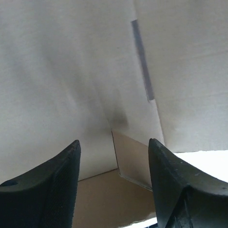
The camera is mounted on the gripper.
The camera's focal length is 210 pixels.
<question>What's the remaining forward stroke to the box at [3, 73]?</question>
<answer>4.7 cm</answer>
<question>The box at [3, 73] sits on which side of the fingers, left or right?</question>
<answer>Left</answer>
